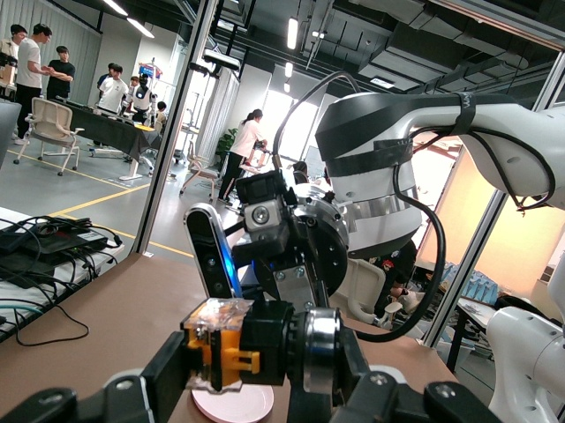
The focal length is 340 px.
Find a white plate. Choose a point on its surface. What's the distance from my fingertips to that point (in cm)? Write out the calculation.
Where the fingertips would meet: pixel (263, 344), depth ≈ 16.4 cm
White plate: pixel (245, 405), depth ≈ 71.2 cm
Forward = object depth − fingertip depth = 71.2 − 16.4 = 54.8 cm
Right of the fingertips ≈ -7.2 cm
Down from the fingertips ≈ 33.8 cm
Distance = √(forward² + right² + down²) = √(54.8² + (-7.2)² + 33.8²) = 64.8 cm
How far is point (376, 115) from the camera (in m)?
0.370
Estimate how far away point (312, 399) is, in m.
0.204
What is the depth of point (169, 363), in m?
0.130
